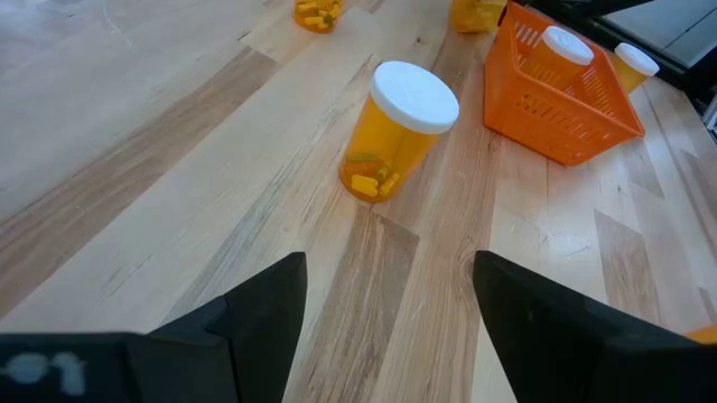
Distance from the end of the fingers to the orange basket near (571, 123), please. Answer in a sentence. -> That's about 24.8 cm.
In the camera on the hand, the pill bottle near (409, 113) is how much up or down from the gripper center line? Tell me briefly. -> Should be 3.9 cm up.
What side-to-side motion aligns the claw with the pill bottle near (409, 113)? Tell me briefly. -> 1.1 cm right, approximately.
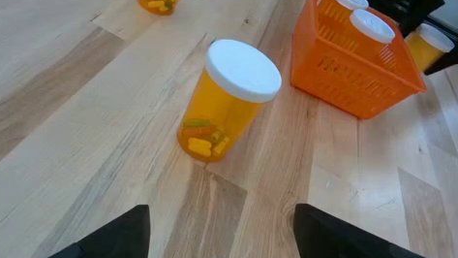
Distance from the end of the fingers to the orange basket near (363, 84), please. Answer in a sentence. -> That's about 23.9 cm.
In the camera on the hand, the pill bottle near (238, 84) is how much up or down from the gripper center line? Tell me briefly. -> Should be 3.9 cm up.
What side-to-side motion aligns the claw with the pill bottle near (238, 84)? Tell me briefly. -> 1.1 cm right, approximately.
